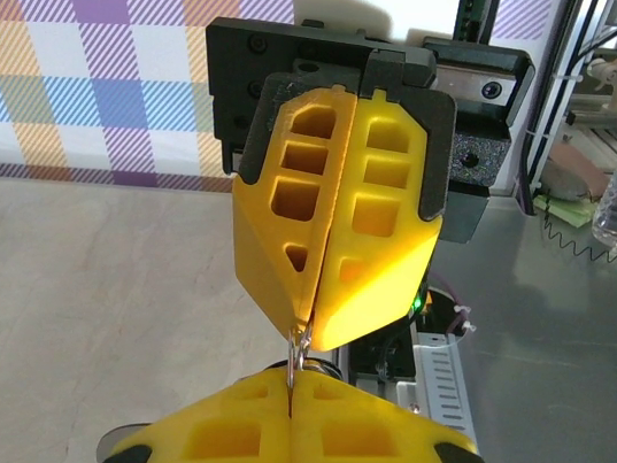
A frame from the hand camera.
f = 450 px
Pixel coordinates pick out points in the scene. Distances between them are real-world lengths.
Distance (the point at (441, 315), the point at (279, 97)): 486 millimeters
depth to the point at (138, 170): 841 millimeters
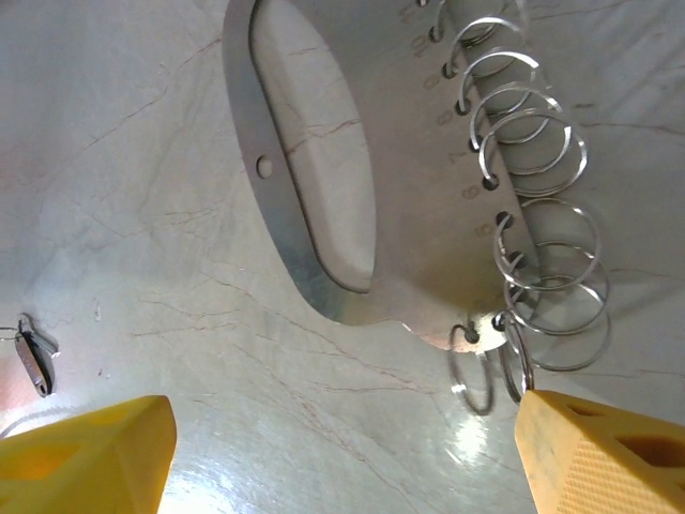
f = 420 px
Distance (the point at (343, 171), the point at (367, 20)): 44 millimeters
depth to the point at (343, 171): 132 millimeters
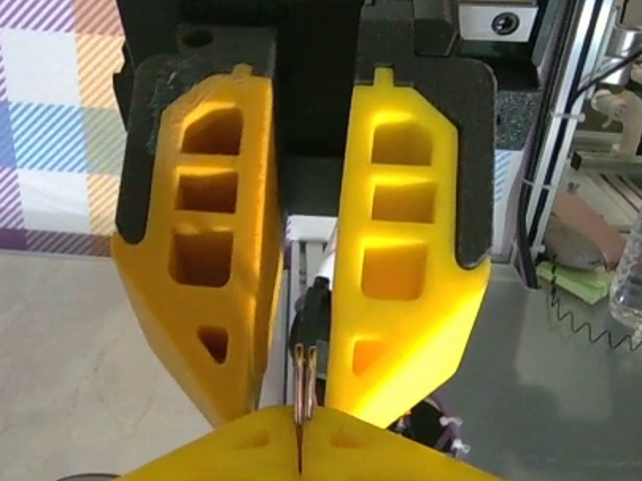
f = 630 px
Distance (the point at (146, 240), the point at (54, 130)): 716 millimeters
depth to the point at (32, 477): 480 millimeters
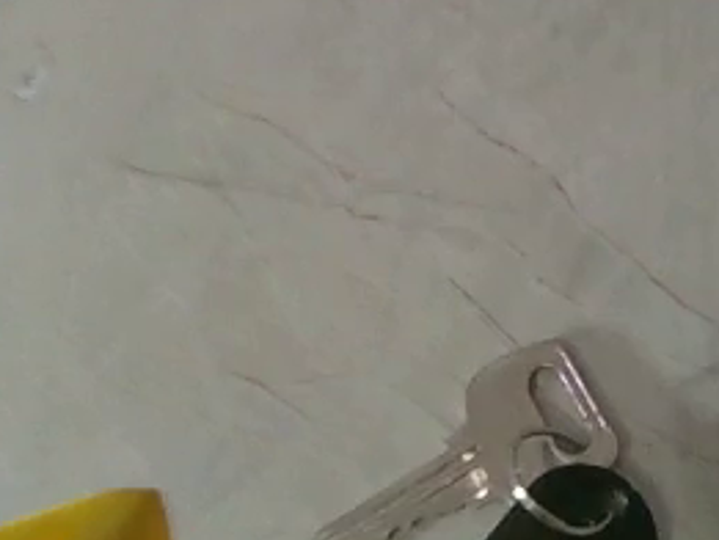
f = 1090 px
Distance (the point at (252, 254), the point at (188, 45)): 48 millimeters
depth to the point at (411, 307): 186 millimeters
